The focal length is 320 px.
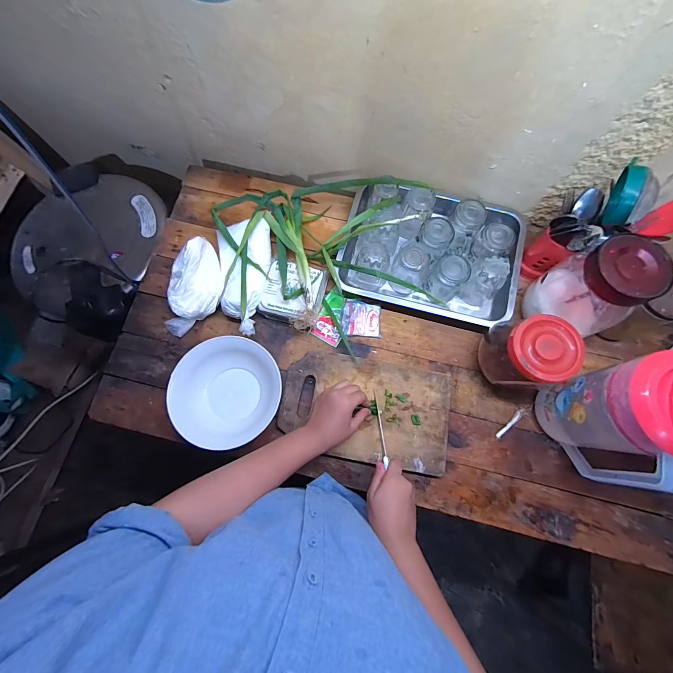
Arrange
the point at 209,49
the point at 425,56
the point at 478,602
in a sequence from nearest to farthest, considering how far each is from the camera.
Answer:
the point at 425,56
the point at 209,49
the point at 478,602

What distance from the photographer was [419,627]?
259 millimetres

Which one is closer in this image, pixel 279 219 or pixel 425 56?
pixel 425 56

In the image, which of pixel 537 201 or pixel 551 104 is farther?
pixel 537 201

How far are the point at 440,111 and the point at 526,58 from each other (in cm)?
12.6

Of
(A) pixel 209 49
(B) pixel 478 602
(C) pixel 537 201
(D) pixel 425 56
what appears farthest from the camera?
(B) pixel 478 602

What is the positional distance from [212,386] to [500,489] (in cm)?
54.5

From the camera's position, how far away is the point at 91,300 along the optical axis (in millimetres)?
672

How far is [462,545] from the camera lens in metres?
1.21

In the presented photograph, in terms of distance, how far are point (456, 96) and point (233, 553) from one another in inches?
25.45

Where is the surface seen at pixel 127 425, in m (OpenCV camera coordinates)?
(-0.385, 0.163, 0.595)

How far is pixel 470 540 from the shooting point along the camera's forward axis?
3.989 ft

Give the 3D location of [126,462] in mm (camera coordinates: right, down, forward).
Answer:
(-717, 429, 1104)

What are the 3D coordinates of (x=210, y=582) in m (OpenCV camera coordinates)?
(-0.092, 0.181, 0.237)

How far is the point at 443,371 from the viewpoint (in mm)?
617

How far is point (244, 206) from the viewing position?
693mm

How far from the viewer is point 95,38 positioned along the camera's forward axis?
58.3cm

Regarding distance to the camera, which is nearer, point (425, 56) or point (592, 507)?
point (425, 56)

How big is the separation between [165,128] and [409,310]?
685 millimetres

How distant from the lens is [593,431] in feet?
1.66

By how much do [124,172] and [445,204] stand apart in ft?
2.71

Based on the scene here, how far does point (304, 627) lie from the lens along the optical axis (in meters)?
0.22

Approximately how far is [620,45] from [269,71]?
0.48 meters
